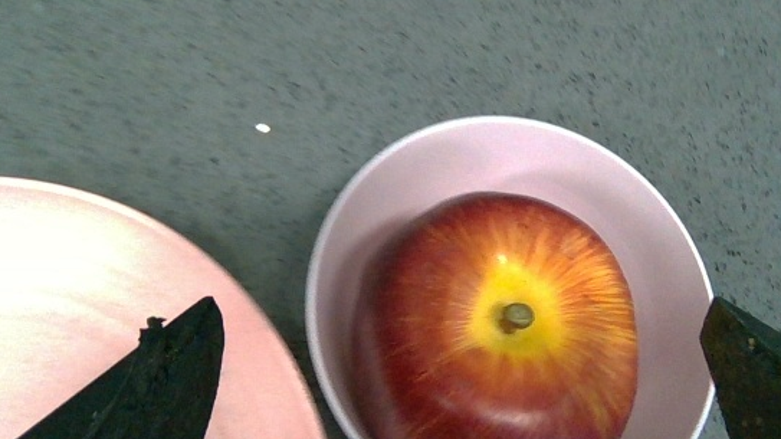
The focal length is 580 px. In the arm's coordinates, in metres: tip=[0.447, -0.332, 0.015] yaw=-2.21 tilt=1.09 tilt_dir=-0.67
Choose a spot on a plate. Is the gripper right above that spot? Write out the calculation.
Plate: at (56, 271)
Where the gripper would land: (434, 376)
Gap right in the image ≈ -0.113 m
Gap up in the image ≈ 0.040 m
Image right, in the arm's axes = (cos(yaw), sin(yaw)) = (cos(-2.21), sin(-2.21)) = (-0.597, -0.803)
Image up, in the arm's axes = (-sin(yaw), cos(yaw)) = (0.803, -0.597)
Move = gap right · image right + gap up · image up = -0.113 · (-0.597, -0.803) + 0.040 · (0.803, -0.597) = (0.100, 0.067) m
Goal = tip + move = (0.447, -0.332) + (0.100, 0.067) = (0.547, -0.265) m
Length of the move = √(0.100² + 0.067²) = 0.120 m
Lined up (within 0.02 m)? 0.120 ≥ 0.02, so no
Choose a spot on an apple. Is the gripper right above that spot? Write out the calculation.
Apple: at (495, 341)
Where the gripper would land: (434, 376)
Gap right in the image ≈ 0.014 m
Gap up in the image ≈ 0.008 m
Image right, in the arm's axes = (cos(yaw), sin(yaw)) = (cos(-2.21), sin(-2.21)) = (-0.597, -0.803)
Image up, in the arm's axes = (-sin(yaw), cos(yaw)) = (0.803, -0.597)
Move = gap right · image right + gap up · image up = 0.014 · (-0.597, -0.803) + 0.008 · (0.803, -0.597) = (-0.002, -0.016) m
Goal = tip + move = (0.447, -0.332) + (-0.002, -0.016) = (0.445, -0.348) m
Length of the move = √((-0.002)² + (-0.016)²) = 0.016 m
Lined up (within 0.02 m)? 0.016 < 0.02, so yes
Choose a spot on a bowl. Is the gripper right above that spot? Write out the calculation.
Bowl: at (469, 154)
Where the gripper would land: (434, 376)
Gap right in the image ≈ 0.016 m
Gap up in the image ≈ 0.082 m
Image right, in the arm's axes = (cos(yaw), sin(yaw)) = (cos(-2.21), sin(-2.21)) = (-0.597, -0.803)
Image up, in the arm's axes = (-sin(yaw), cos(yaw)) = (0.803, -0.597)
Move = gap right · image right + gap up · image up = 0.016 · (-0.597, -0.803) + 0.082 · (0.803, -0.597) = (0.056, -0.062) m
Goal = tip + move = (0.447, -0.332) + (0.056, -0.062) = (0.503, -0.394) m
Length of the move = √(0.056² + (-0.062)²) = 0.084 m
Lined up (within 0.02 m)? 0.084 ≥ 0.02, so no
